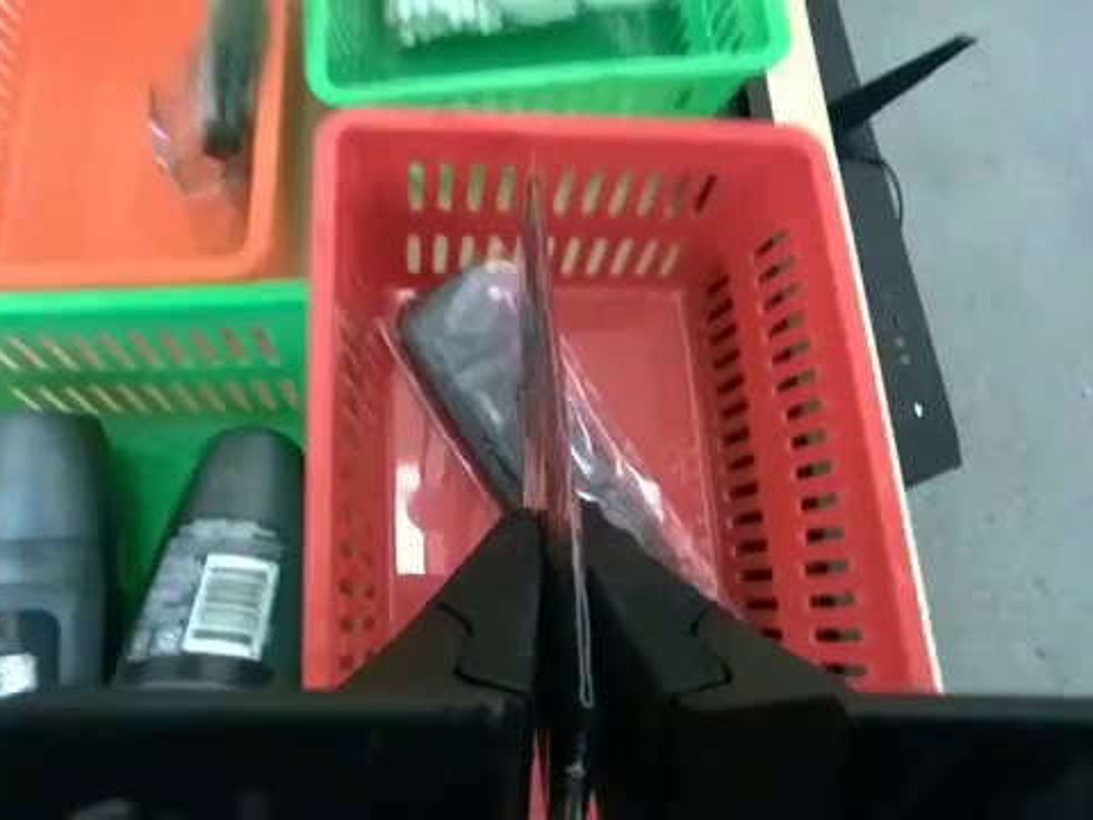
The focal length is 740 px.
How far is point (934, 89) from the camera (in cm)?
120.1
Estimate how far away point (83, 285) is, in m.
0.158
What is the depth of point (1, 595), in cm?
15.4
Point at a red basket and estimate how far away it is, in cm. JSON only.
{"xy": [711, 320], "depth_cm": 19.6}
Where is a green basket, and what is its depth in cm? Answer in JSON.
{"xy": [351, 46], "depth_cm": 19.4}
